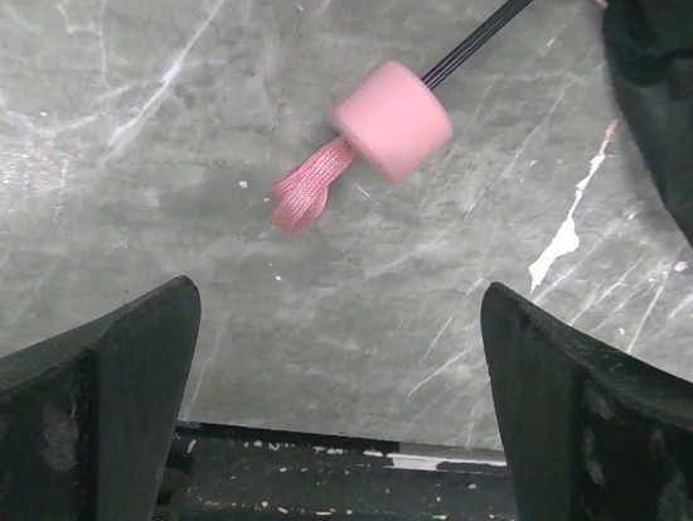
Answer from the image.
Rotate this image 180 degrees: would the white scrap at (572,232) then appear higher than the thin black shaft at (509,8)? yes
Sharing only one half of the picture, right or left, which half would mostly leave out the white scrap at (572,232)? left
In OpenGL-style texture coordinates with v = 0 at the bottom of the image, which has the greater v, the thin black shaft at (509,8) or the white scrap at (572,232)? the thin black shaft
